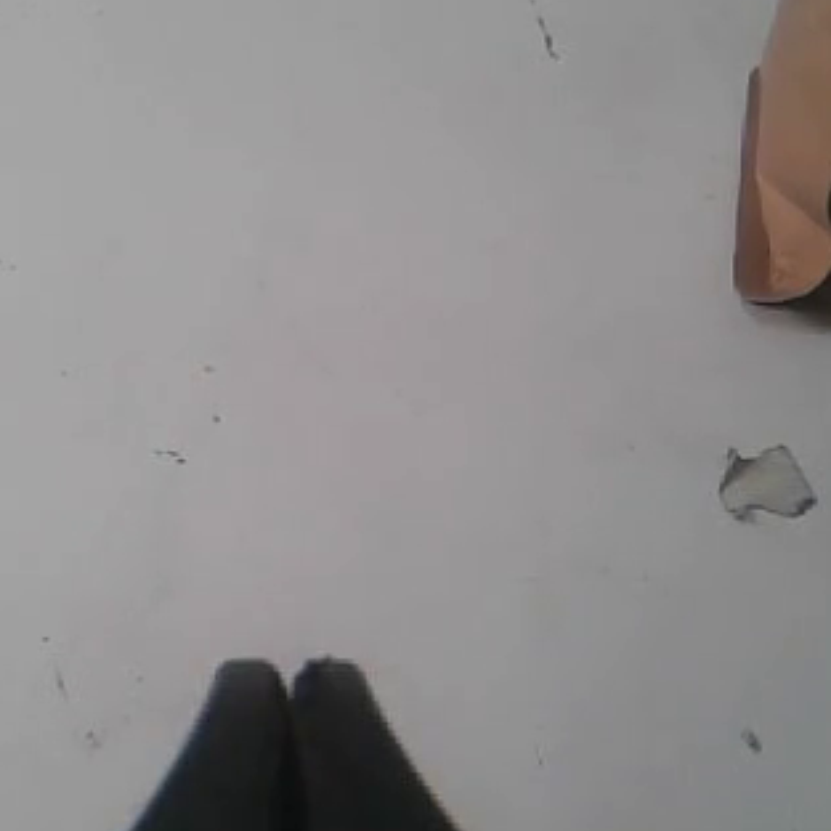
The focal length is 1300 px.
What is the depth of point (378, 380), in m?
0.33
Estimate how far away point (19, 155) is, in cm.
41.7
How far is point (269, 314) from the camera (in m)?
0.35
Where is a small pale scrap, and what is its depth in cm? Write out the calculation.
Location: (765, 481)
Opposite edges: (720, 485), (807, 480)
Apparent size = √((807 − 720)² + (485 − 480)²) = 87 px
Real size ≈ 1.9 cm
Depth = focal length × real size ÷ apparent size = 1300 × 1.9 ÷ 87 = 28.4 cm
